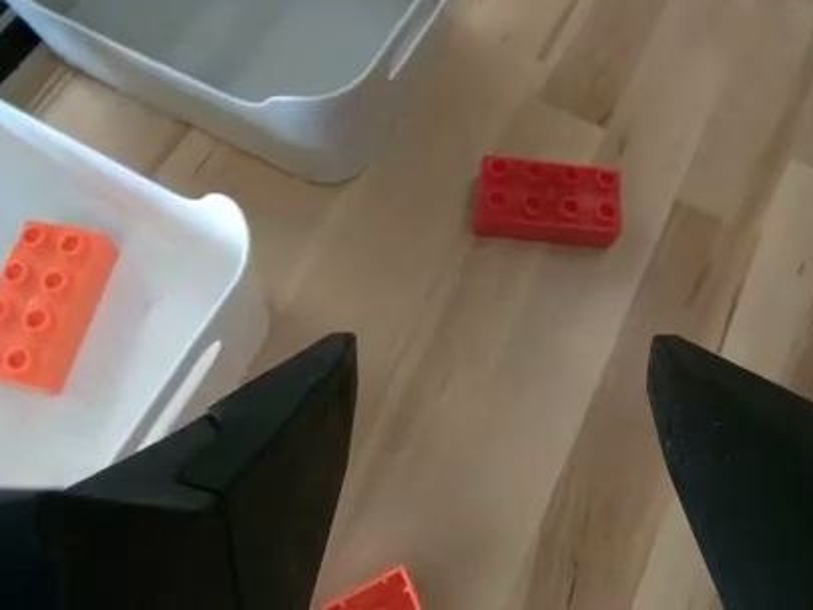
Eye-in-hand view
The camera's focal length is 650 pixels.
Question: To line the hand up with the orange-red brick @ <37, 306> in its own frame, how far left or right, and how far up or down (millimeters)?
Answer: 169 millimeters to the left and 47 millimeters down.

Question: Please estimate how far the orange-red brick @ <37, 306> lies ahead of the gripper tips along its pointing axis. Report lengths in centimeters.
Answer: Around 12.7 centimeters.

